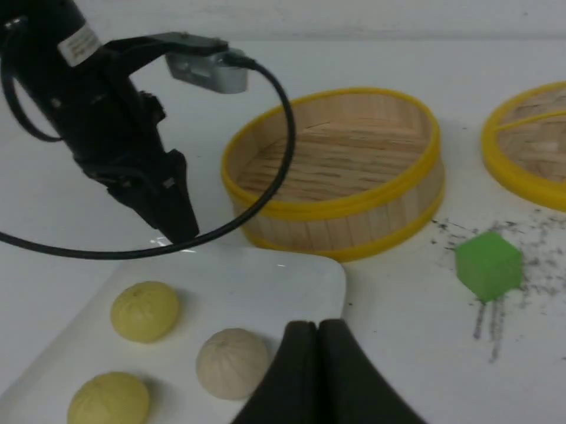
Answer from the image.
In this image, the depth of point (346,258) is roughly 47.0 cm.
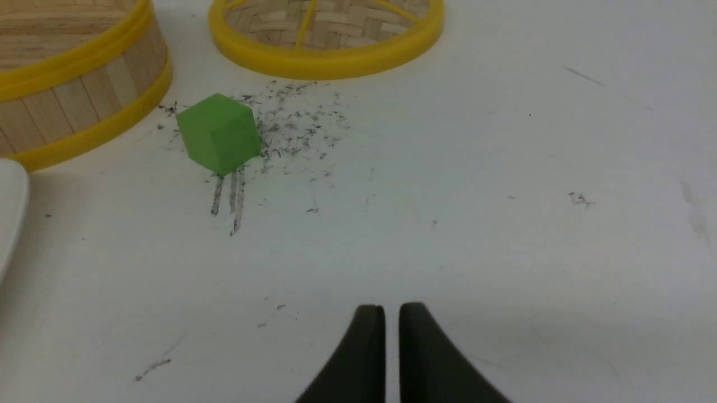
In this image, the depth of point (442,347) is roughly 9.3 cm.
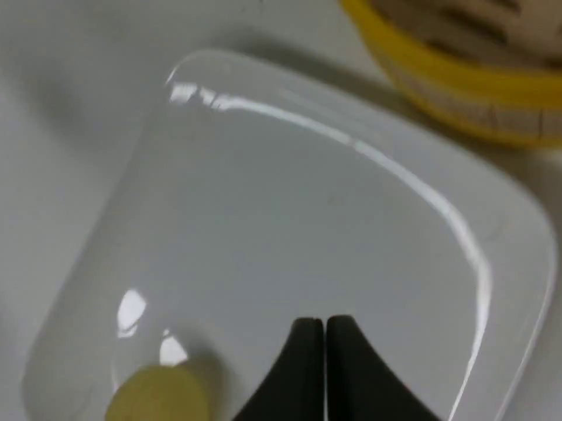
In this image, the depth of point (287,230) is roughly 28.5 cm.
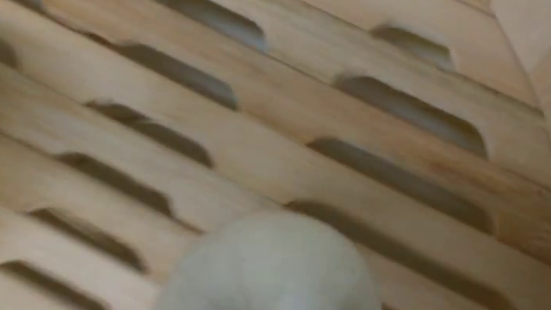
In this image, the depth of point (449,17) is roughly 17.1 cm.
